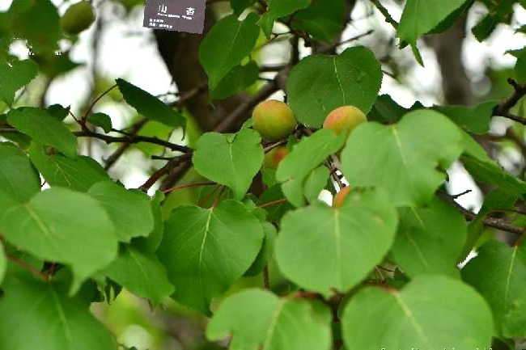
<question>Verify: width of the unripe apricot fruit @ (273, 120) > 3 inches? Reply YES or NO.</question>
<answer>NO.</answer>
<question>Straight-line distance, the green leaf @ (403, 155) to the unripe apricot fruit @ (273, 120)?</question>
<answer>7.9 inches.</answer>
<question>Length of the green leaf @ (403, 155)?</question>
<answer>2.5 inches.</answer>
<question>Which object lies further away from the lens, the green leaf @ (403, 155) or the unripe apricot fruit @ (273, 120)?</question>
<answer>The unripe apricot fruit.</answer>
